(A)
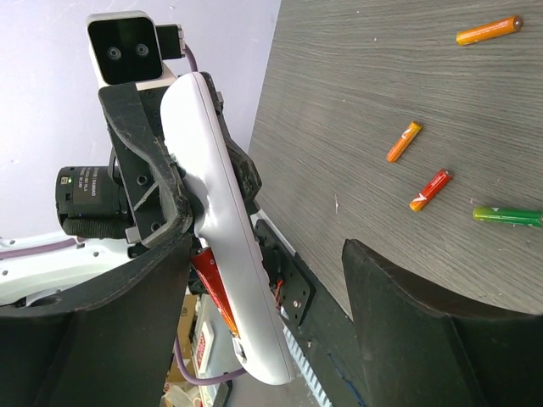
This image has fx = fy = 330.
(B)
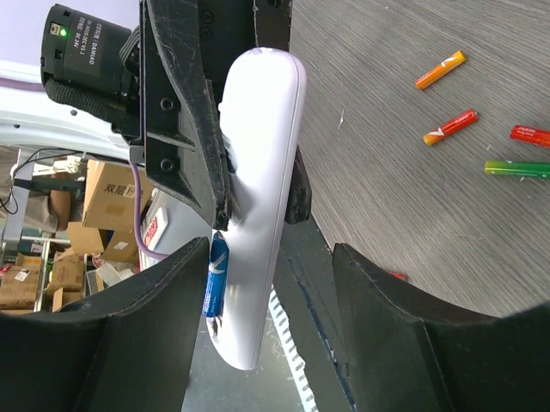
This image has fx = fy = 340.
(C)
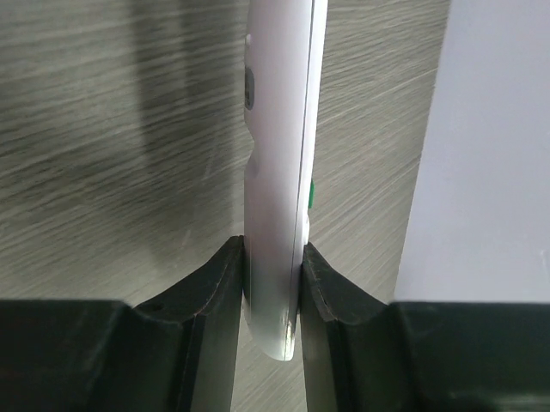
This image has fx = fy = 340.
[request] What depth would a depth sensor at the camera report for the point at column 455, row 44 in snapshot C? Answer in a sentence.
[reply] In camera coordinates, the point at column 455, row 44 in snapshot C has a depth of 11.5 in.
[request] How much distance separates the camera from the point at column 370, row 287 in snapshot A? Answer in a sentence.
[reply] The camera's distance to the point at column 370, row 287 in snapshot A comes out to 4.2 in.
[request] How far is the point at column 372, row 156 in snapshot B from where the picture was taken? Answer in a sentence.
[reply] Measured from the camera, the point at column 372, row 156 in snapshot B is 13.4 in away.
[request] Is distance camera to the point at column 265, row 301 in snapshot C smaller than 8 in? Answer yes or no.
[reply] Yes.
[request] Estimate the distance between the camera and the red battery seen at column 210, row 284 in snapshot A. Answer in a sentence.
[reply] The range from the camera to the red battery seen at column 210, row 284 in snapshot A is 5.7 in.
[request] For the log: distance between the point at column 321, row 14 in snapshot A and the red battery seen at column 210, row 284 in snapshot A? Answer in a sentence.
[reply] The distance from the point at column 321, row 14 in snapshot A to the red battery seen at column 210, row 284 in snapshot A is 17.2 in.
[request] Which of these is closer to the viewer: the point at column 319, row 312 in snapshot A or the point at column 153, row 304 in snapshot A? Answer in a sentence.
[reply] Measured from the camera, the closer of the point at column 319, row 312 in snapshot A and the point at column 153, row 304 in snapshot A is the point at column 153, row 304 in snapshot A.
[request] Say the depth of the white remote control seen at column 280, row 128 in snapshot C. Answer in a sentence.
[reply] The z-distance from the camera to the white remote control seen at column 280, row 128 in snapshot C is 3.8 in.
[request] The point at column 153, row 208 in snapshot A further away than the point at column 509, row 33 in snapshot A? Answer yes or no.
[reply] No.
